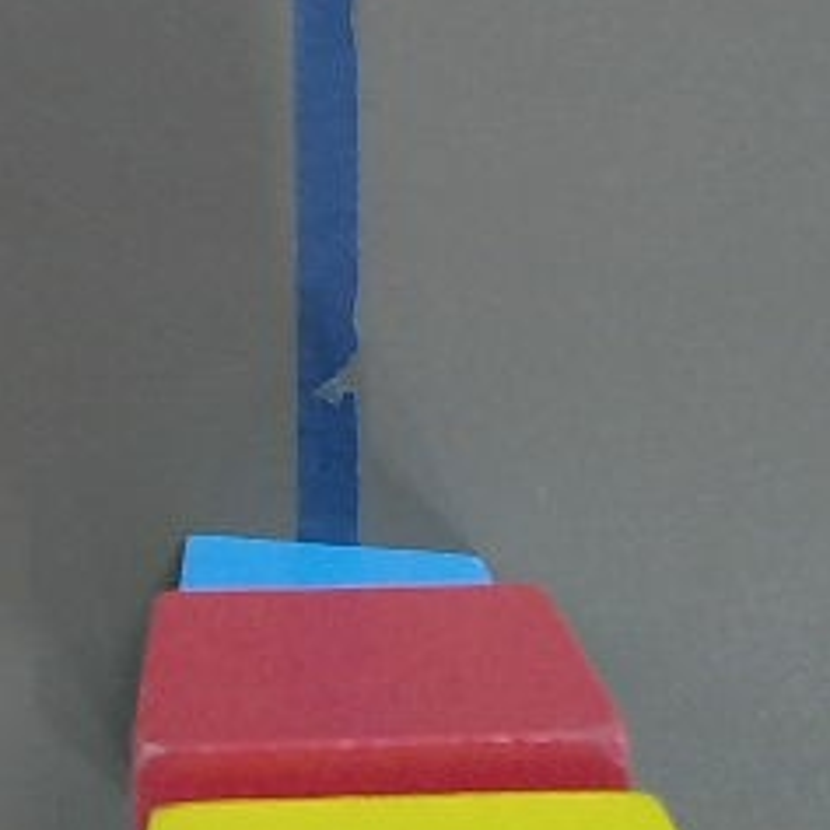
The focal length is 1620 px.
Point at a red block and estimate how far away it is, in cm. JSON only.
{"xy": [278, 691], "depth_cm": 18.2}
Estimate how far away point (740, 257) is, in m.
0.257
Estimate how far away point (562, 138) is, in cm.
25.4
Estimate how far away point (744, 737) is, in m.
0.266
